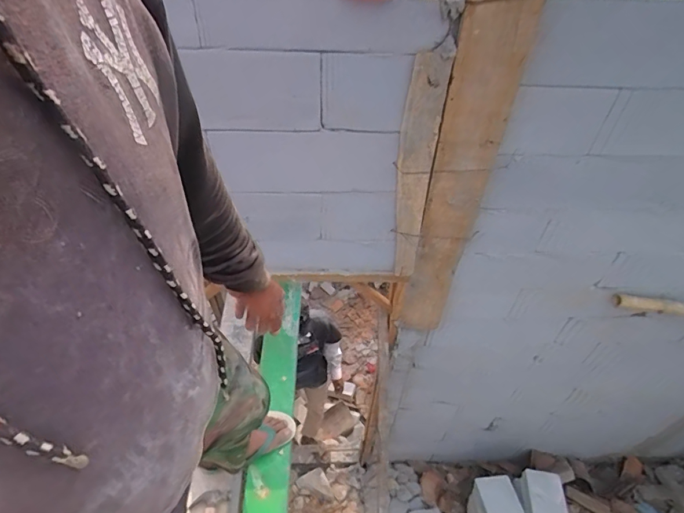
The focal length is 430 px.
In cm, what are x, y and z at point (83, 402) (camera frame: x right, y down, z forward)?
(-13.3, 7.6, 22.6)

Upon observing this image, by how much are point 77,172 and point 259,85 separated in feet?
3.196

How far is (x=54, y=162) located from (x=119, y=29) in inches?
3.67

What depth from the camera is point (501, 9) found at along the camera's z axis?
0.893 metres

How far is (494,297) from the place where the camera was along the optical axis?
180.7cm

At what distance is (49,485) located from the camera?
0.220 metres

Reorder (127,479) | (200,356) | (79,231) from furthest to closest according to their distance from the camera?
(200,356)
(127,479)
(79,231)

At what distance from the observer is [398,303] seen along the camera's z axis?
174.7 centimetres

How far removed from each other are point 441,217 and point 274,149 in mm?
563

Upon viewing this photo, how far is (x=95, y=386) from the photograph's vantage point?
0.758 feet

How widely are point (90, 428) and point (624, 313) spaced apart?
2174 millimetres

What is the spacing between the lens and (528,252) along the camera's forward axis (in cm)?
160.6

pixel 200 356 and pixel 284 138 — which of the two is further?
pixel 284 138

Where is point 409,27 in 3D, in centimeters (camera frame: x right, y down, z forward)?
(15.0, -50.4, 94.4)

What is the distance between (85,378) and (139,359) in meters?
0.041

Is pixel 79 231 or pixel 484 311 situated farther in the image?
pixel 484 311

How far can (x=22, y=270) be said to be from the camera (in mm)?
180

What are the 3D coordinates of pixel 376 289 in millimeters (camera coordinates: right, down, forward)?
(144, 137, 1770)

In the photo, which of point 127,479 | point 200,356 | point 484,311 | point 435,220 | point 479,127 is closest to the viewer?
point 127,479

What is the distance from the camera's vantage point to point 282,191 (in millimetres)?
1274

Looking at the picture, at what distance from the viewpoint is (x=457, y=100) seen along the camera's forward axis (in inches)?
42.41

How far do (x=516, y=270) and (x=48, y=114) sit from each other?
170.3 centimetres

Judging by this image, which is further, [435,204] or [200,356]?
[435,204]
